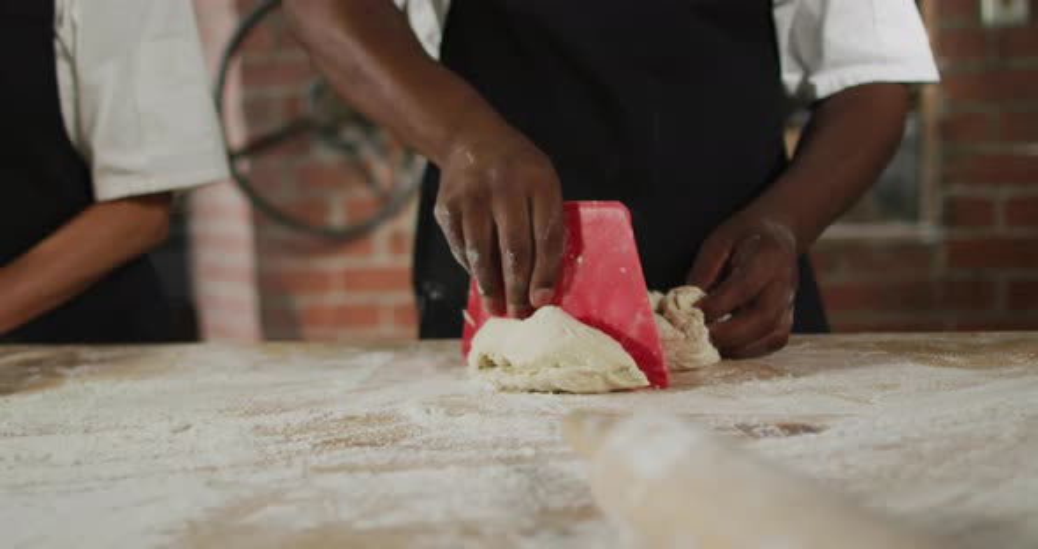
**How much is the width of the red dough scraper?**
Just about 0.18 m.

